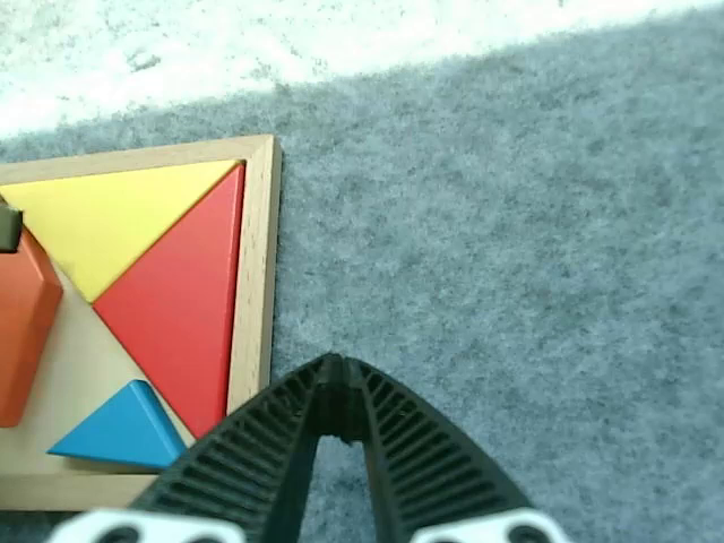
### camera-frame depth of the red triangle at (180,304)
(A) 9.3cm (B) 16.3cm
(B)

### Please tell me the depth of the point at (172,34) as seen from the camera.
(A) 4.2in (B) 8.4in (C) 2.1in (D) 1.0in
(B)

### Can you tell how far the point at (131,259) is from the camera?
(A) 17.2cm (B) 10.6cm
(A)

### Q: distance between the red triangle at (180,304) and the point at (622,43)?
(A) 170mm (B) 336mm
(A)

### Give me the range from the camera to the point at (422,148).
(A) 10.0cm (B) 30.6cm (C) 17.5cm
(C)

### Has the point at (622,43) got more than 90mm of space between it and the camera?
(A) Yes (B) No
(A)

